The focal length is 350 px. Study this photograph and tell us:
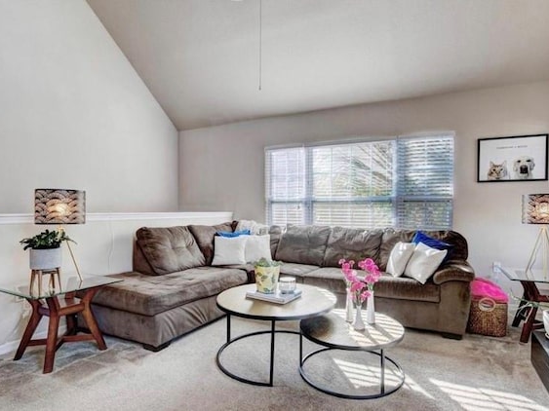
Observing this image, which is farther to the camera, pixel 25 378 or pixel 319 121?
pixel 319 121

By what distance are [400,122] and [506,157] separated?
1.22m

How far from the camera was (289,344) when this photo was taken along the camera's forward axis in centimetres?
286

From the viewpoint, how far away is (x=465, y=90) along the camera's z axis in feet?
12.8

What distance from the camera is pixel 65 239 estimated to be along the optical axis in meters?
2.82

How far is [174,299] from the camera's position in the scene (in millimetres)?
2890

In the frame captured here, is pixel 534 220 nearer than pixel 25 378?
No

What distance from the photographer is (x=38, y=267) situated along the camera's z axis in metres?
2.63

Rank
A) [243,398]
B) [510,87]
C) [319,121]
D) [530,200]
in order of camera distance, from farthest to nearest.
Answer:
[319,121] > [510,87] > [530,200] > [243,398]

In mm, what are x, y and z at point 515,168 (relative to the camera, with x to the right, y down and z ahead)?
(2591, -394, 3675)

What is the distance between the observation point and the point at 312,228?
441 centimetres

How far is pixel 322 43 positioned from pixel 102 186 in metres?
3.20

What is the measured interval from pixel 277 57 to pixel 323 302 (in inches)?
115

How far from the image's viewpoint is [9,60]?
360 cm

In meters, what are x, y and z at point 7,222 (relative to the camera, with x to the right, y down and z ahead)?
(-2.16, 0.14, 2.90)

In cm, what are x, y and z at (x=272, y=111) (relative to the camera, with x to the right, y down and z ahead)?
(-2, -135, 502)

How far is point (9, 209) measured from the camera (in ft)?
11.9

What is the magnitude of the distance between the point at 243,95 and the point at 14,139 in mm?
2653

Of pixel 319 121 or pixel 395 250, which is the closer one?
pixel 395 250

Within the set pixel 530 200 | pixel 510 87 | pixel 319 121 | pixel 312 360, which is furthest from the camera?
pixel 319 121

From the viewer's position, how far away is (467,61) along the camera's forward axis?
356cm

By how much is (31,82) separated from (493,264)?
5.36 meters

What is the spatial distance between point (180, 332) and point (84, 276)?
99 centimetres
